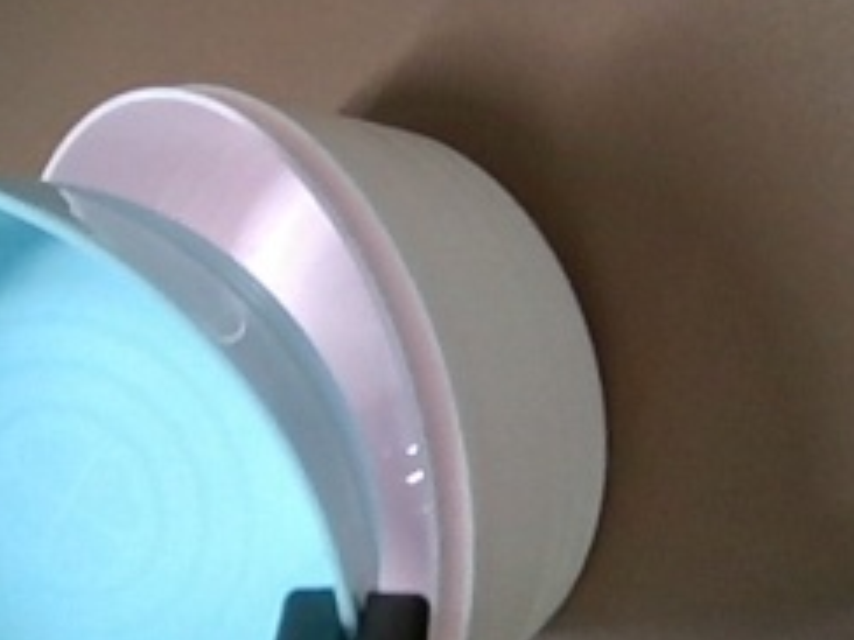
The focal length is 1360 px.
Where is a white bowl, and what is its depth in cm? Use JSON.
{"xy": [425, 285], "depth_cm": 19.1}
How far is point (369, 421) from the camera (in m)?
0.189
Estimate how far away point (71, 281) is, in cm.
19.2
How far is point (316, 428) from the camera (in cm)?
15.9
